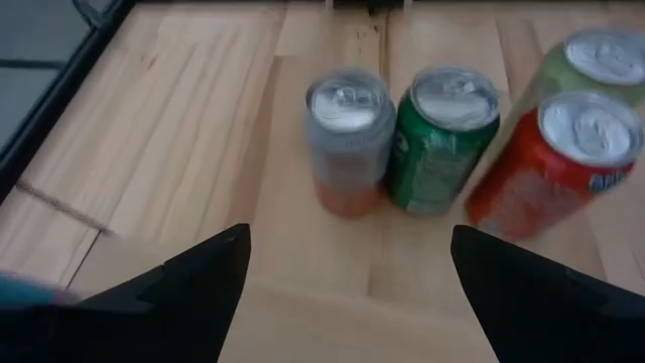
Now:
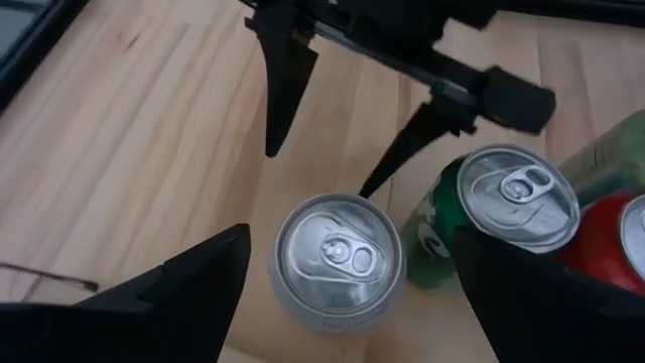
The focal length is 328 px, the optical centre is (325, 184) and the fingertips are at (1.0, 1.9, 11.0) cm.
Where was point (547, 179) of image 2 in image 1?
[476, 80]
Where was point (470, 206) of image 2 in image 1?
[420, 104]
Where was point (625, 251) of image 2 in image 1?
[545, 136]
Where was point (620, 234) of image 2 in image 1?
[540, 125]
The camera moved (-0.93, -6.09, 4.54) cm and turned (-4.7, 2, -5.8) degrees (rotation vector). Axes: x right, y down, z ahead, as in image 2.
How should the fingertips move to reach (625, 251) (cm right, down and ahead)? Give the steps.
Match in image 1: (545, 136)
Lens distortion: small
Without the rotation = (545, 136) rotated by (4.7, -2, 5.8) degrees = (536, 131)
Disparity in y = 131 - 251 = -120 px
Pixels from centre = 131 - 184 = -53 px
Depth = (focal length · move down - pixels from centre · move ahead) / disparity = (328 · (-6.09) - (-53) · 4.54) / (-120) = (-1997.52 - (-240.62)) / (-120) = -1756.9 / (-120) = 14.6 cm
Right of the camera ≈ 13.6 cm
Down from the camera ≈ 3.0 cm
From the fingertips = (right, down, depth) - fingertips = (13.6, 3.0, 14.6) - (1.0, 1.9, 11.0) = (12.6, 1.1, 3.6) cm
Would closing now pinch that exact spot? no
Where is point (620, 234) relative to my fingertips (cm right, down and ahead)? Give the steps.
Match in image 1: (540, 125)
Lens distortion: small
Without the rotation = (540, 125) rotated by (4.7, -2, 5.8) degrees = (533, 120)
Disparity in y = 120 - 234 = -114 px
Pixels from centre = 120 - 184 = -64 px
Depth = (focal length · move down - pixels from centre · move ahead) / disparity = (328 · (-6.09) - (-64) · 4.54) / (-114) = (-1997.52 - (-290.56)) / (-114) = -1706.96 / (-114) = 15.0 cm
Right of the camera ≈ 13.7 cm
Down from the camera ≈ 2.3 cm
From the fingertips = (right, down, depth) - fingertips = (13.7, 2.3, 15.0) - (1.0, 1.9, 11.0) = (12.7, 0.4, 4.0) cm
Would closing now pinch that exact spot? no
